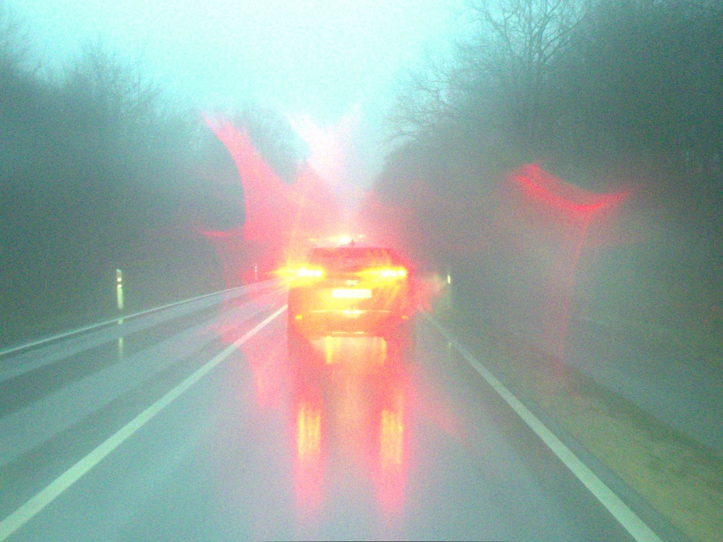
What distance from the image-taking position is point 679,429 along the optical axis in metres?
13.4

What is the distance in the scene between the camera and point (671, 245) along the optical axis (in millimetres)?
44430

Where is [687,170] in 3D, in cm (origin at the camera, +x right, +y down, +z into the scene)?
(925, -284, 4386)

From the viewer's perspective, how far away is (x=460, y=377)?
19895 mm

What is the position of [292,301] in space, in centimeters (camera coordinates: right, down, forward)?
(-89, 39, 1989)

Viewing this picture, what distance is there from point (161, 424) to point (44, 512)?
4648 mm

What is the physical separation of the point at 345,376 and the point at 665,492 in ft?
33.3

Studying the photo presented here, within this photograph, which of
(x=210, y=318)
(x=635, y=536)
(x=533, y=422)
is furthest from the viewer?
(x=210, y=318)

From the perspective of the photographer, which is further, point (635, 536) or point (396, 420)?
point (396, 420)

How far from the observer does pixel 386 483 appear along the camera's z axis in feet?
64.7

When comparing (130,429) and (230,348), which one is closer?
(130,429)

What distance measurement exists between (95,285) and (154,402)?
82.7 feet

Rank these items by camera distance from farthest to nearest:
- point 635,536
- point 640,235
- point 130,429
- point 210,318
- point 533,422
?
point 640,235, point 210,318, point 533,422, point 130,429, point 635,536

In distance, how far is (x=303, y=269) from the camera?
19.8 m

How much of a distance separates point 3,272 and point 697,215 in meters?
21.0

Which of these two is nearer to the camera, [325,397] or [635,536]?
[635,536]

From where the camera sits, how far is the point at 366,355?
19.9 metres

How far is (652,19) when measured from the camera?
33284 millimetres

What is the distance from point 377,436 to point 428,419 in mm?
702

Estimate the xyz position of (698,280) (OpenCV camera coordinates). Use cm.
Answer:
(911, 27, 4180)

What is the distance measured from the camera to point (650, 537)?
7981mm

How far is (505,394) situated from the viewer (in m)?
15.9

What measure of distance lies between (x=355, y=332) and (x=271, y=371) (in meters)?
1.19
